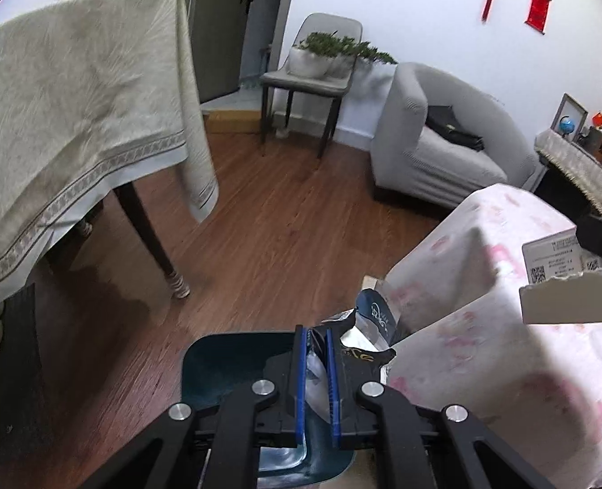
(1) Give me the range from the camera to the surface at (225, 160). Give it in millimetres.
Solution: About 1308 millimetres.
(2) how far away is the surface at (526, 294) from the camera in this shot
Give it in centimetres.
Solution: Close to 10.7 centimetres.
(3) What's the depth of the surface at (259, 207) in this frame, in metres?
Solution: About 1.060 metres.
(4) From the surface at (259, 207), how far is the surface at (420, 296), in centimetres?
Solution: ~83.0 centimetres
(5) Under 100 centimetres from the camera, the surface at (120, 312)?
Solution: Yes
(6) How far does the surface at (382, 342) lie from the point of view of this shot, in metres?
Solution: It's 0.156 metres away.
